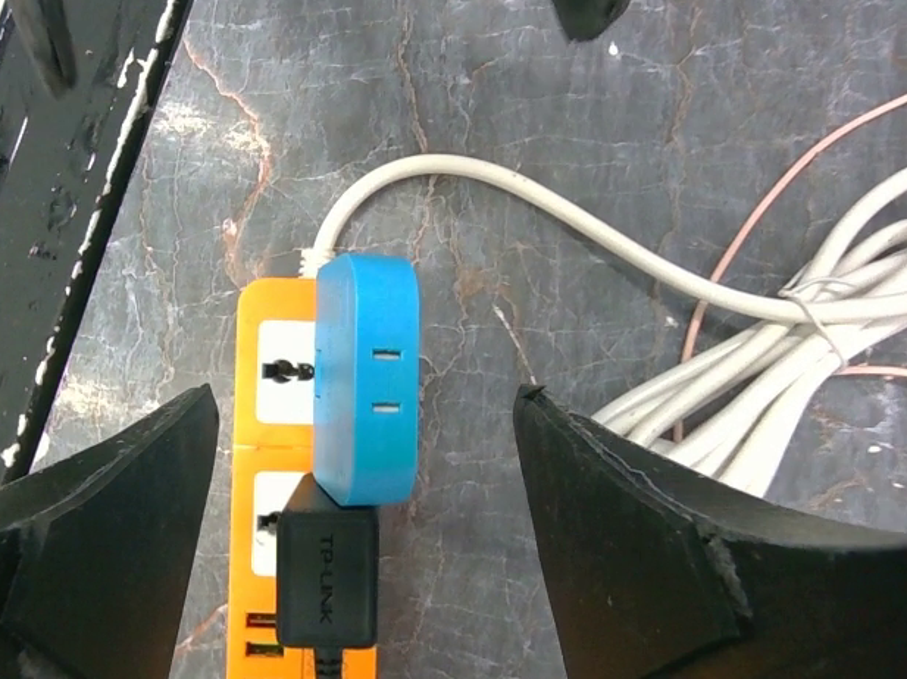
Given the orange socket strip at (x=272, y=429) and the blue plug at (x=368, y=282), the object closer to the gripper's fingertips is the blue plug.
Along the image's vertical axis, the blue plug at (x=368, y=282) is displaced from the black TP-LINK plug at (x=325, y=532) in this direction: up.
